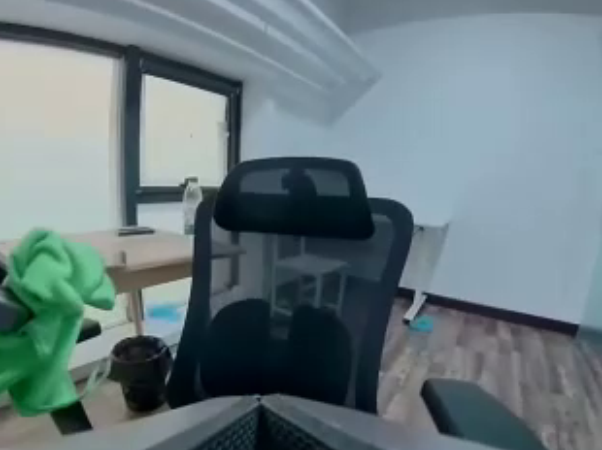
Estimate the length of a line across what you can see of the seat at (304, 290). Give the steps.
Real span ≈ 43.8 cm
Edges: (193, 272), (390, 305)
Span in pixels = √((390 - 193)² + (305 - 272)²) = 200 px
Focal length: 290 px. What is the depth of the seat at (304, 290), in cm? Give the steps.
Distance = focal length × real span / span in pixels = 290 × 43.8 / 200 = 63.5 cm
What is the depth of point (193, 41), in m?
1.56
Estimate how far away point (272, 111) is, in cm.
222.5
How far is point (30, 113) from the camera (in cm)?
125.0
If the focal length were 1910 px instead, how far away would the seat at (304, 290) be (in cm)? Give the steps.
Distance = focal length × real span / span in pixels = 1910 × 43.8 / 200 = 418.3 cm
